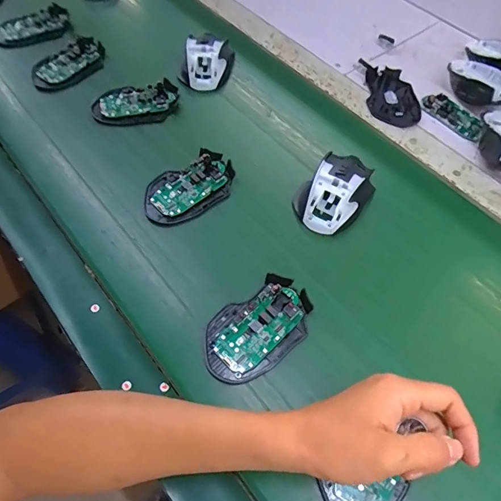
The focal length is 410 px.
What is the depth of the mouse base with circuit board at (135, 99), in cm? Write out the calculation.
Endpoints: (92, 114), (179, 95)
Real span ≈ 12.1 cm
Span in pixels = √((179 - 92)² + (114 - 95)²) = 89 px
Depth = focal length × real span / span in pixels = 410 × 12.1 / 89 = 55.7 cm
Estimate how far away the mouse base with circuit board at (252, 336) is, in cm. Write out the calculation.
Endpoints: (207, 368), (306, 292)
Real span ≈ 12.1 cm
Span in pixels = √((306 - 207)² + (368 - 292)²) = 125 px
Depth = focal length × real span / span in pixels = 410 × 12.1 / 125 = 39.7 cm
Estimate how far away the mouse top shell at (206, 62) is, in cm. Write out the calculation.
Endpoints: (206, 32), (206, 91)
Real span ≈ 8.6 cm
Span in pixels = 91 - 32 = 59 px
Depth = focal length × real span / span in pixels = 410 × 8.6 / 59 = 59.8 cm
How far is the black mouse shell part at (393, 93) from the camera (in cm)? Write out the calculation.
Endpoints: (360, 59), (417, 123)
Real span ≈ 12.5 cm
Span in pixels = √((417 - 360)² + (123 - 59)²) = 86 px
Depth = focal length × real span / span in pixels = 410 × 12.5 / 86 = 59.6 cm
